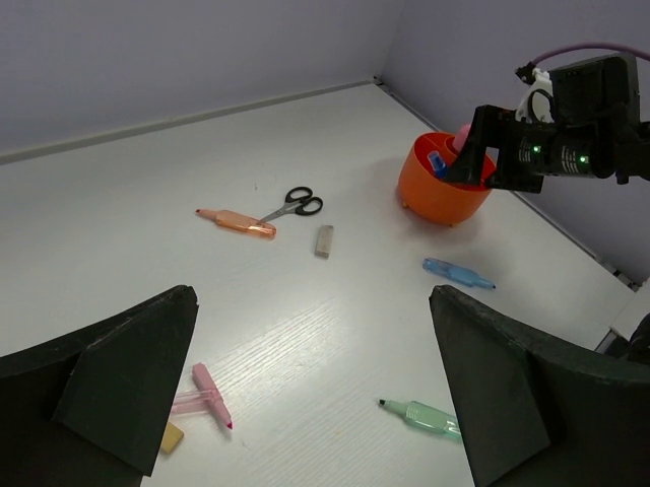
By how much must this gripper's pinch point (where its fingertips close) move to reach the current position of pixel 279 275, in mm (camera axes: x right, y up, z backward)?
(-58, -19, -381)

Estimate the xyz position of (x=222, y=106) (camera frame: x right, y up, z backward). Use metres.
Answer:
(-0.202, 0.275, -0.759)

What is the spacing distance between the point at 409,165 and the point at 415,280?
0.604ft

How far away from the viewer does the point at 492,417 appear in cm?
9.8

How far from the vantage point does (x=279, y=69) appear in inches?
30.79

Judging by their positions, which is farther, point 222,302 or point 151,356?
point 222,302

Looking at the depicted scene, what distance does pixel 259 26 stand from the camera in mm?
691

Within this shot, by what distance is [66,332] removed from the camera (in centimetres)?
42.2

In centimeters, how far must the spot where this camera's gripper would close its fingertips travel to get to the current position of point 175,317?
4.9

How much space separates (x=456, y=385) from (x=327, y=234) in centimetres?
47.3

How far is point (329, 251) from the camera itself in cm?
57.5

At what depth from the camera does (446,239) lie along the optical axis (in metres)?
0.65

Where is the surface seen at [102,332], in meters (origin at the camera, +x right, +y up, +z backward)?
(-0.055, -0.020, -0.096)

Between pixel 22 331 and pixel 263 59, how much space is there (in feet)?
1.94

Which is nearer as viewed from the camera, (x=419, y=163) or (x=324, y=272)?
(x=324, y=272)

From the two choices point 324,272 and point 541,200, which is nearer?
point 324,272

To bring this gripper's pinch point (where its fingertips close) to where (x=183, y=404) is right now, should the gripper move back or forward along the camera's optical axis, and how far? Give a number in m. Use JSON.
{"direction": "forward", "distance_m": 0.252}

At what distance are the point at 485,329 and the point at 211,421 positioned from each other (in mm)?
372

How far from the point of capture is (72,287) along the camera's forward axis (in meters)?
0.46

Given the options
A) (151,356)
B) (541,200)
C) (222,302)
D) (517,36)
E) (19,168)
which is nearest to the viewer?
(151,356)

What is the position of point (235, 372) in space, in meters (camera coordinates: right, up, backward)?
(-0.102, -0.136, -0.437)

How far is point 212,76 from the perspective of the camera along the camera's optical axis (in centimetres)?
70.2

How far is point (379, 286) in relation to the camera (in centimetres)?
55.8

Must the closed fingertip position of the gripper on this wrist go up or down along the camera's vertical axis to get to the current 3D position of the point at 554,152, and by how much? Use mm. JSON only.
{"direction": "up", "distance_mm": 124}

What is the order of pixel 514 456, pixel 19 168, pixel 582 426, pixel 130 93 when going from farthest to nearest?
1. pixel 130 93
2. pixel 19 168
3. pixel 514 456
4. pixel 582 426

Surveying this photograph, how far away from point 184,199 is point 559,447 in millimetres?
576

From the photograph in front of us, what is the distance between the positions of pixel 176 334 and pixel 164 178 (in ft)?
1.71
